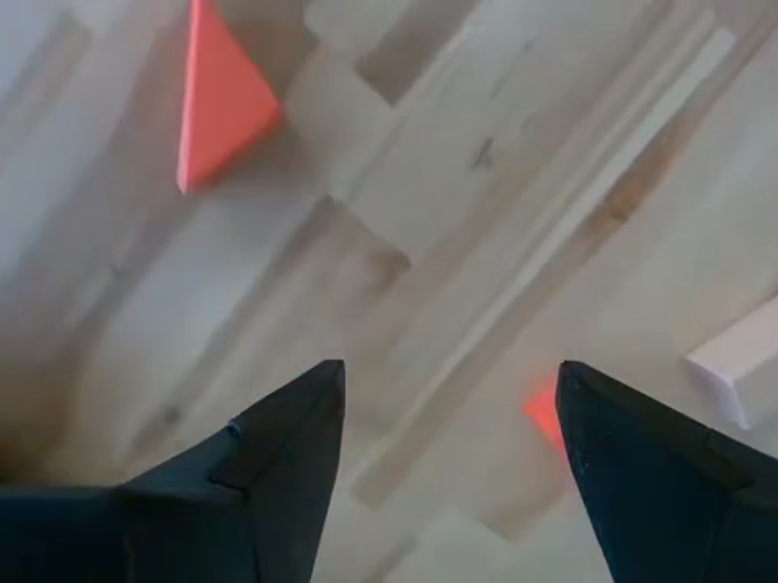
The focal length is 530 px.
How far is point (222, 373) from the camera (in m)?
0.202
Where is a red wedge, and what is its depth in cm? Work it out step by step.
Pixel: (222, 97)
Edges: (184, 95), (279, 102)
Span in pixels = sqrt((279 - 184)^2 + (102 - 95)^2) = 95 px
True span ≈ 2.7 cm
Depth = focal length * true span / span in pixels = 530 * 2.7 / 95 = 15.1 cm
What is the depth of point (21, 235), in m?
0.176
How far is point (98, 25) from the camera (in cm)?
16.4
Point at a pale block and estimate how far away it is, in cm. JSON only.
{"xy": [759, 350], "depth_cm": 22.1}
